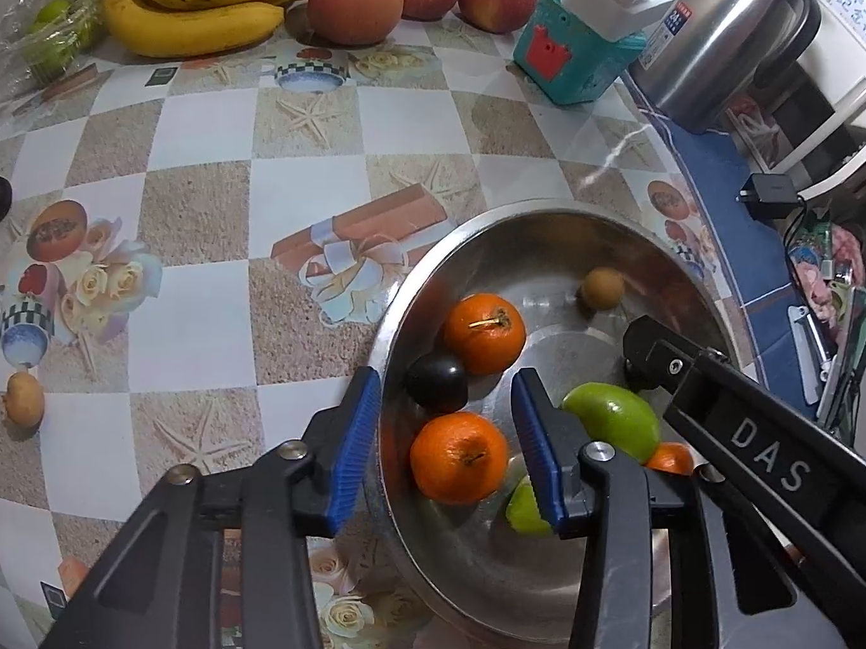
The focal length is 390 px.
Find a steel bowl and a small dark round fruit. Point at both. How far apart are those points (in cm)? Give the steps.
Steel bowl: at (507, 587), depth ≈ 13.9 cm
Small dark round fruit: at (436, 378), depth ≈ 15.3 cm
Difference in the image plane ≈ 11.1 cm
Depth difference = 15.3 - 13.9 = 1.4 cm
Straight-line distance = sqrt(difference in the image plane^2 + depth difference^2) = sqrt(11.1^2 + 1.4^2) = 11.2 cm
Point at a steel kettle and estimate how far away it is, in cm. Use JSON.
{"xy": [719, 25], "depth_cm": 26.8}
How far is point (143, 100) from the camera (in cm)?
18.7
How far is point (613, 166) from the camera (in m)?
0.282
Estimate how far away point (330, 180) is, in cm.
20.4
